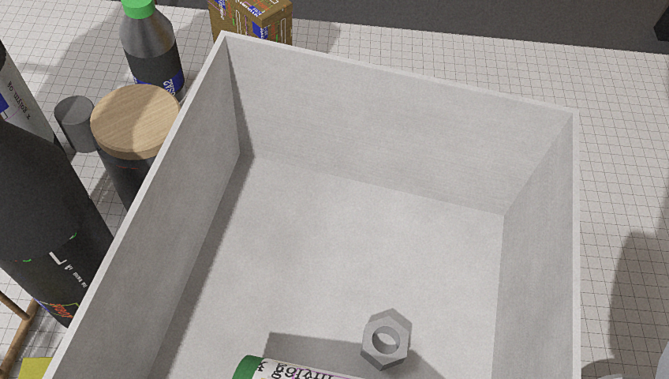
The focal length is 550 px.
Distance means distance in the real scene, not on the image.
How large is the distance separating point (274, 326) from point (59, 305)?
178mm

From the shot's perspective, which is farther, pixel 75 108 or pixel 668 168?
pixel 668 168

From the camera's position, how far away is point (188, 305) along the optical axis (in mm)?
507

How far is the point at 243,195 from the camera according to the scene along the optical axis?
0.573 meters

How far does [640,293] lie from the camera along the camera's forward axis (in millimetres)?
548

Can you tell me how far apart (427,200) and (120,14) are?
0.457 m

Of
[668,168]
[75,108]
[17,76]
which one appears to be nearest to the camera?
[17,76]

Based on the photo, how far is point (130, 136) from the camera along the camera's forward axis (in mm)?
452

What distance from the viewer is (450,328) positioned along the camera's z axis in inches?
20.17

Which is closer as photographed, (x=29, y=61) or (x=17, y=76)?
(x=17, y=76)

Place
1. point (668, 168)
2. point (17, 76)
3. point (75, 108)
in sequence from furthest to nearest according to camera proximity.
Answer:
point (668, 168), point (75, 108), point (17, 76)

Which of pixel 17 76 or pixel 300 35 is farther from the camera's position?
pixel 300 35

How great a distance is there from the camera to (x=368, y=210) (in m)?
0.574

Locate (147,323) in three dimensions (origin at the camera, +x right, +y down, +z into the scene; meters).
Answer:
(-0.149, 0.106, 0.440)

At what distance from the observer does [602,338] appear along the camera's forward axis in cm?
52.1

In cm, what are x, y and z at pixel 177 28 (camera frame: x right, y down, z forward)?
(-20.0, -20.5, 70.2)

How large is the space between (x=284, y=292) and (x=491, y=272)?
0.204 metres

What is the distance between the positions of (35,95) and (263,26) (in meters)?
0.314

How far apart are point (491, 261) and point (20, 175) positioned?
1.373 ft

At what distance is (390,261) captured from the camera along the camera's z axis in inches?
21.44

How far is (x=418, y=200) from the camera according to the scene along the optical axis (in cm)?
58.5

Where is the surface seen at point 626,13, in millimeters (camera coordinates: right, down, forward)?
(1200, -721, 2269)

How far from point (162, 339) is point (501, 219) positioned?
1.160 feet
